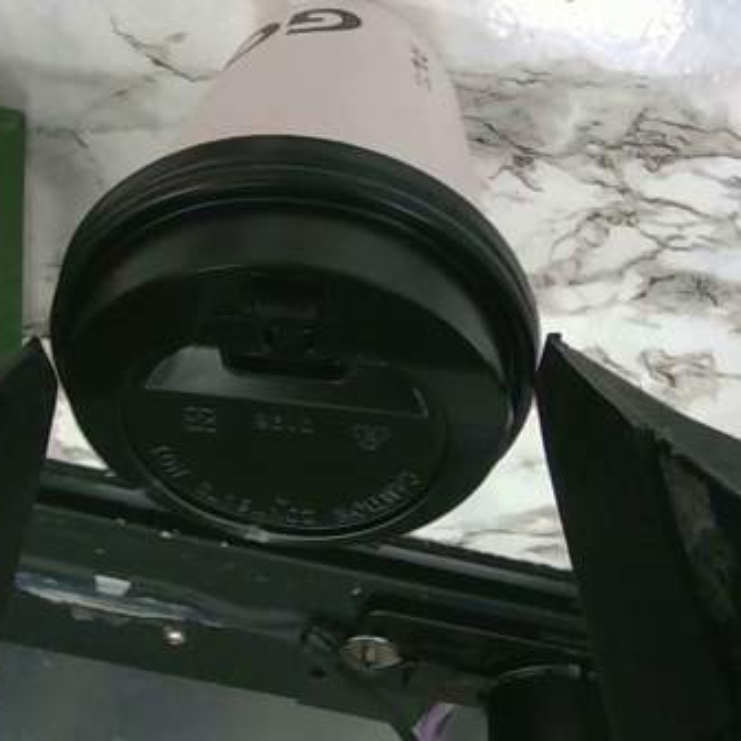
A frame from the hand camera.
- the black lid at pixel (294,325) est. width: 8 centimeters
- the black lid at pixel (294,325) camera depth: 13 centimeters
